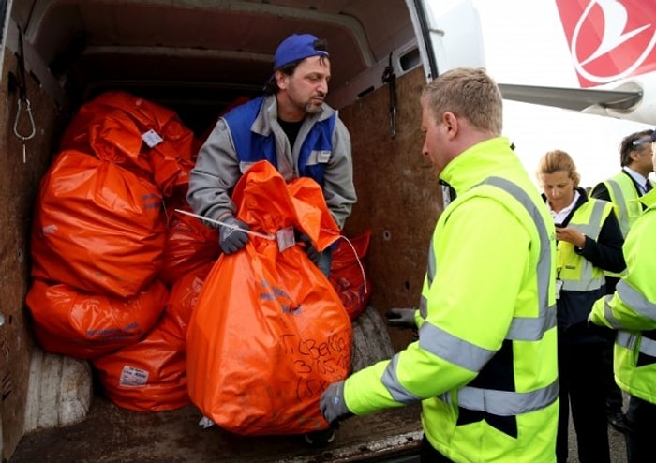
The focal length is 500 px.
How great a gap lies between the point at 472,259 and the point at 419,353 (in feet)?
0.77

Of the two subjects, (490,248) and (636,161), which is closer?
(490,248)

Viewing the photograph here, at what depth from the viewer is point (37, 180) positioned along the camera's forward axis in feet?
7.48

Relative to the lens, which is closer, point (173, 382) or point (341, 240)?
point (173, 382)

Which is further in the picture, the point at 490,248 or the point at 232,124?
the point at 232,124

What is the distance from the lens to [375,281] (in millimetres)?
2850

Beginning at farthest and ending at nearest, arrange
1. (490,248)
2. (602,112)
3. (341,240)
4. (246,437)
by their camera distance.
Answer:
(602,112) > (341,240) > (246,437) > (490,248)

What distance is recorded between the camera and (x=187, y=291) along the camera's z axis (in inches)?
98.7

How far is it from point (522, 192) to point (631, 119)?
477 cm

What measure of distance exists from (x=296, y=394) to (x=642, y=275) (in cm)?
122

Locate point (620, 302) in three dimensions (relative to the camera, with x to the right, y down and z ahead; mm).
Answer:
(1037, 250, 1774)

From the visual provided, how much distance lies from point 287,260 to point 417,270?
773 mm

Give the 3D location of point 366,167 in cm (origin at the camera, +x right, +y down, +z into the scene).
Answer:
(23, -37, 290)

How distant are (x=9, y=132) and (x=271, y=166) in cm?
97

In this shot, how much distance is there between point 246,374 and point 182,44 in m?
2.21

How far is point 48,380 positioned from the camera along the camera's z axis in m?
2.13

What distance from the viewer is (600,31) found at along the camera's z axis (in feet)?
18.6

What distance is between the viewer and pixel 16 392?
6.10 ft

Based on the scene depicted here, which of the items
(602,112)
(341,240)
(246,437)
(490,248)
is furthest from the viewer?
(602,112)

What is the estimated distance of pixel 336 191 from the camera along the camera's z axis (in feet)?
8.14

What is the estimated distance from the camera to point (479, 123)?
4.06ft

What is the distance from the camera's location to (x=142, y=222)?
2285 mm

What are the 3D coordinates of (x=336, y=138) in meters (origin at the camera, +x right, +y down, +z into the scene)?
(0.04, -0.45, 2.41)
